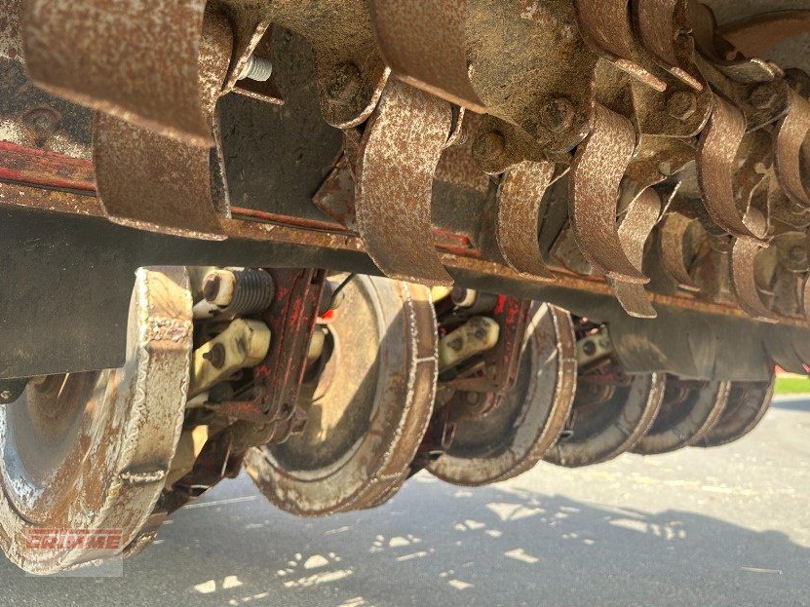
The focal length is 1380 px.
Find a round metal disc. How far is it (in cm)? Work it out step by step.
Location: (360, 403)
Edges: (308, 513), (414, 284)
Size in the image = sqrt((414 - 308)^2 + (513 - 284)^2) = 252 px
Actual size: about 50.0 cm
Depth = focal length * actual size / size in the image = 1380 * 50.0 / 252 = 273.8 cm
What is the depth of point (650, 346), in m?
2.84
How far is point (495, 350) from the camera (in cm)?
299.6
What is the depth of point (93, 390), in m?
2.15
